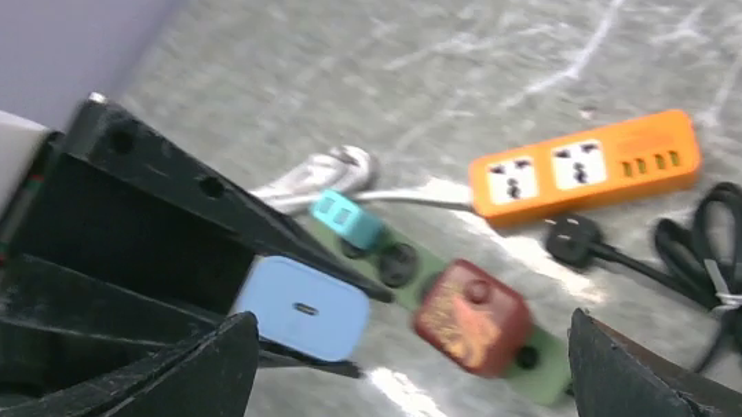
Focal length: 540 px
- Nudge the orange power strip a little leftward in the picture: are the small pale-blue plastic charger cube near (358, 227) and the orange power strip then closer together or further apart?
- Closer together.
- If you push the orange power strip sideways from its right side, as seen from the camera, does it move away from the gripper or toward the gripper?
- Toward the gripper.
- If the image were rotated 180 degrees, which side of the small pale-blue plastic charger cube near (358, 227) would the red plug be on, left or right?
- Left.
